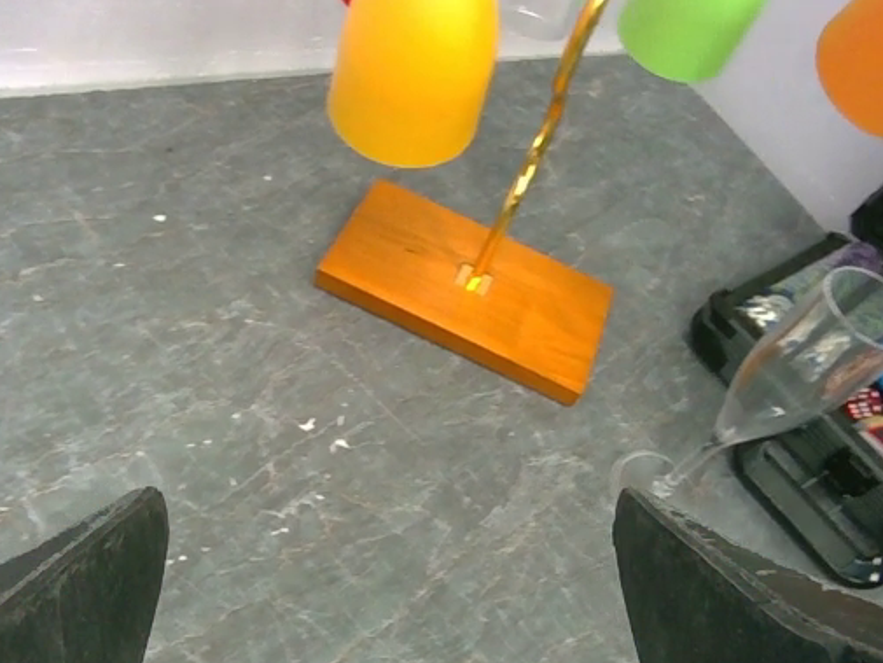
Would you say the stem located at x=668, y=481 is left or right of the gripper?
Answer: Right
What's the along-axis gap between the gripper tips and the stem located at x=668, y=481?
Answer: About 22.7 cm
